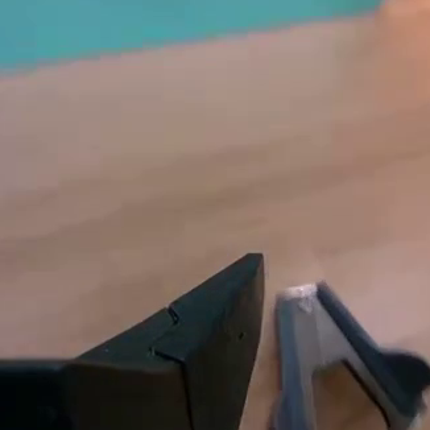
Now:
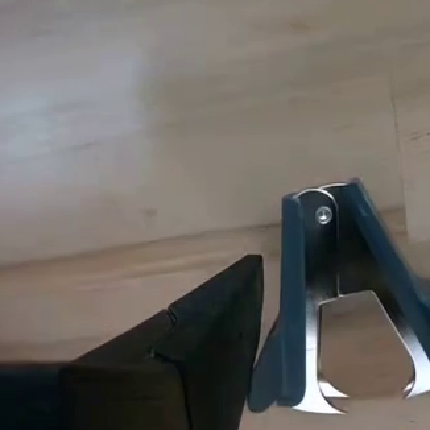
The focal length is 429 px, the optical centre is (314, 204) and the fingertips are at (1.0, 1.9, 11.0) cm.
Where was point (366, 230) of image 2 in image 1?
[336, 313]
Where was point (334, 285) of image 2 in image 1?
[319, 356]
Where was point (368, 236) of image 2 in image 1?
[339, 318]
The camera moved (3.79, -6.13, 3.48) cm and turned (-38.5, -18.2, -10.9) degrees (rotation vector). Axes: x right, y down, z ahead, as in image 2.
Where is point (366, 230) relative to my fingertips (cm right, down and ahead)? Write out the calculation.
In image 1: (336, 313)
Lens distortion: small
Corrected for the turn = (336, 313) rotated by (38.5, 18.2, 10.9) degrees = (497, 25)
Parallax in y = 25 - 230 = -205 px
Pixels from centre = 25 - 204 = -179 px
Depth = (focal length * move down - pixels from centre * move ahead) / parallax = (429 * (-6.13) - (-179) * 3.48) / (-205) = (-2629.77 - (-622.92)) / (-205) = -2006.85 / (-205) = 9.8 cm
Right of the camera = (x - centre x) * depth / focal length = (366 - 314) * 9.8 / 429 = 1.2 cm
Down from the camera = (y - centre y) * depth / focal length = (230 - 204) * 9.8 / 429 = 0.6 cm
Offset = (right, down, depth) - fingertips = (1.2, 0.6, 9.8) - (1.0, 1.9, 11.0) = (0.2, -1.3, -1.2) cm
Between the fingers? maybe
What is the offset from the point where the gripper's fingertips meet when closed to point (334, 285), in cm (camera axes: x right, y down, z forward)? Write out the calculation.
In image 1: (319, 356)
Lens distortion: small
Corrected for the turn = (319, 356) rotated by (38.5, 18.2, 10.9) degrees = (463, 68)
Parallax in y = 68 - 285 = -217 px
Pixels from centre = 68 - 204 = -136 px
Depth = (focal length * move down - pixels from centre * move ahead) / parallax = (429 * (-6.13) - (-136) * 3.48) / (-217) = (-2629.77 - (-473.28)) / (-217) = -2156.49 / (-217) = 9.9 cm
Right of the camera = (x - centre x) * depth / focal length = (334 - 314) * 9.9 / 429 = 0.5 cm
Down from the camera = (y - centre y) * depth / focal length = (285 - 204) * 9.9 / 429 = 1.9 cm
Offset = (right, down, depth) - fingertips = (0.5, 1.9, 9.9) - (1.0, 1.9, 11.0) = (-0.5, 0.0, -1.1) cm
Between the fingers? yes
